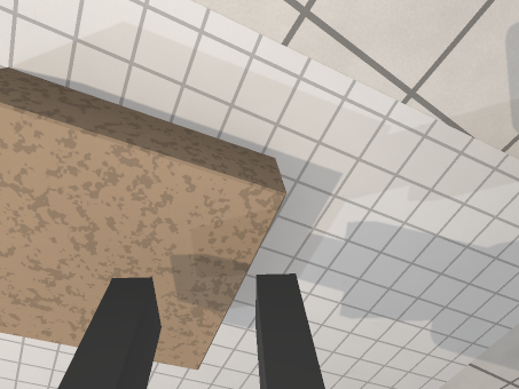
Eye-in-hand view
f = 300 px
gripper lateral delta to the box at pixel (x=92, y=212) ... left: 4 cm
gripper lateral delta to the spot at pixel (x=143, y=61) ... left: 2 cm
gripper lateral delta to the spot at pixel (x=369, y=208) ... right: 7 cm
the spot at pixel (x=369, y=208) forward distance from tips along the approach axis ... 4 cm
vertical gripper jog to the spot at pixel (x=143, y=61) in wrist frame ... up: 7 cm
